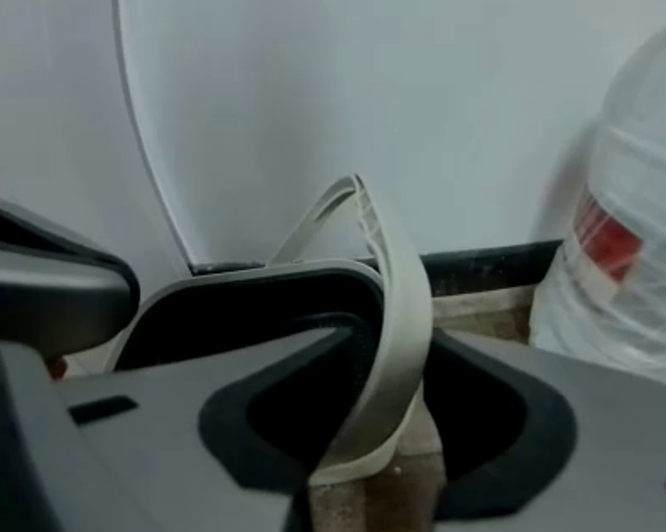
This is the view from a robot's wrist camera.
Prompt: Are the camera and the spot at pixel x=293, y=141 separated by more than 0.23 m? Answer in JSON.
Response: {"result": true}

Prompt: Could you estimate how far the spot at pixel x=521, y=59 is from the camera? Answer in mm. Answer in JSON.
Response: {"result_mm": 186}

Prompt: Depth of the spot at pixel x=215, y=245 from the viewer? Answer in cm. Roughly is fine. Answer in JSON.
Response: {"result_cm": 43}

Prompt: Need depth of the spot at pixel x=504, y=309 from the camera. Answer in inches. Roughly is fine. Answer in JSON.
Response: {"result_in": 15}

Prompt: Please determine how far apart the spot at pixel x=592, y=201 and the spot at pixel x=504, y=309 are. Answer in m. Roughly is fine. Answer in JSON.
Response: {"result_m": 0.25}

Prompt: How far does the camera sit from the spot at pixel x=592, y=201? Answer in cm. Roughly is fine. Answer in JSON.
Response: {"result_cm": 18}

